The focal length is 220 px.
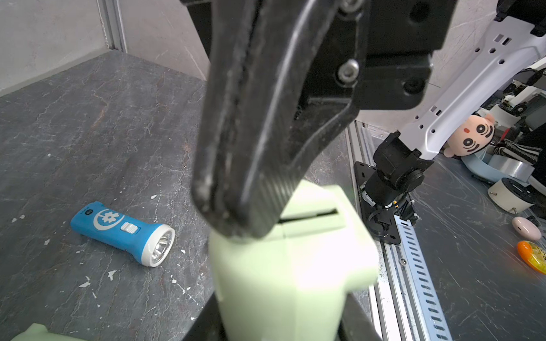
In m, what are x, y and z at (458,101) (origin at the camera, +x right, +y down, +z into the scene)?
(0.265, -0.092, 0.293)

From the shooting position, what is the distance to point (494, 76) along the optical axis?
0.263 m

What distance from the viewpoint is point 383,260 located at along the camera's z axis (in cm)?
38.5

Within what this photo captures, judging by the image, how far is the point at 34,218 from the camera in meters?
0.297

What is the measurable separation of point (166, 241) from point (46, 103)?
378 millimetres

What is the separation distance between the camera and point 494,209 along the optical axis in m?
0.566

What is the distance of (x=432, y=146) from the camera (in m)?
0.331

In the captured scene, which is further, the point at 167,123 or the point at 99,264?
the point at 167,123

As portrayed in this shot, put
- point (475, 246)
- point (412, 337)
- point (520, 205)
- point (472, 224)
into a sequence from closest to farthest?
point (412, 337)
point (475, 246)
point (472, 224)
point (520, 205)

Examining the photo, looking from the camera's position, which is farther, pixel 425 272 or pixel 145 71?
pixel 145 71

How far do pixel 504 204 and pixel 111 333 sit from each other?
87.8 centimetres

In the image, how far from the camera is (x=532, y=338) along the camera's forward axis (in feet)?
1.169

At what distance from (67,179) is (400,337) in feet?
1.757

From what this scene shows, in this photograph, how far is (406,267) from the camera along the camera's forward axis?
0.385 m

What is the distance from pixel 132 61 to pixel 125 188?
0.429 meters

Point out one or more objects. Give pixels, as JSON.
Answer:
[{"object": "plug", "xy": [321, 199]}]

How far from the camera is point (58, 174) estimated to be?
0.342 meters

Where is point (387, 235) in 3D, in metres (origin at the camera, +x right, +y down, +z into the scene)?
(0.221, 0.117, 0.413)
